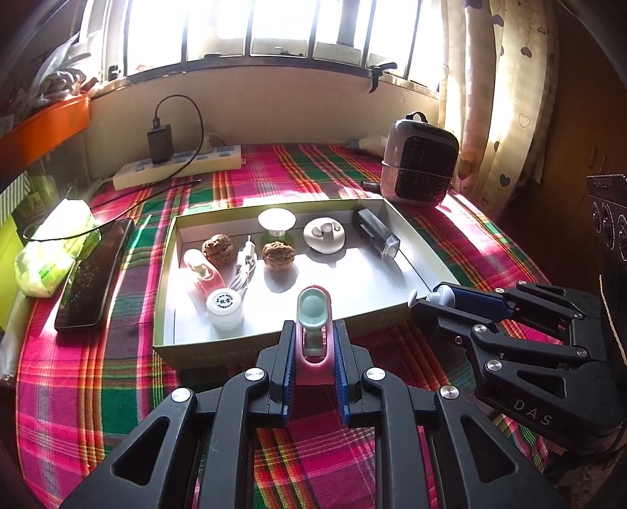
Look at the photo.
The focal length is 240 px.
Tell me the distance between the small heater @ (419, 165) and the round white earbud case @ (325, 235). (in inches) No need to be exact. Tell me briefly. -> Going straight from the small heater @ (419, 165) to the round white earbud case @ (325, 235) covers 7 in.
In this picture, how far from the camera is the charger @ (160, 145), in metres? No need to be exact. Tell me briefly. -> The distance from the camera to the charger @ (160, 145) is 0.32 m.
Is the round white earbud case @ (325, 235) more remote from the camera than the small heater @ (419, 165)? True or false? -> False.
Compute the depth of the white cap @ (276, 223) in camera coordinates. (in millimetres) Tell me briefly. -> The depth of the white cap @ (276, 223) is 222 mm.
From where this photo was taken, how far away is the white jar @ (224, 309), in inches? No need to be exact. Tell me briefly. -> The white jar @ (224, 309) sits 6 in from the camera.
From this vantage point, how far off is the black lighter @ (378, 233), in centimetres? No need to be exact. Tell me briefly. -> In camera coordinates, the black lighter @ (378, 233) has a depth of 24 cm.
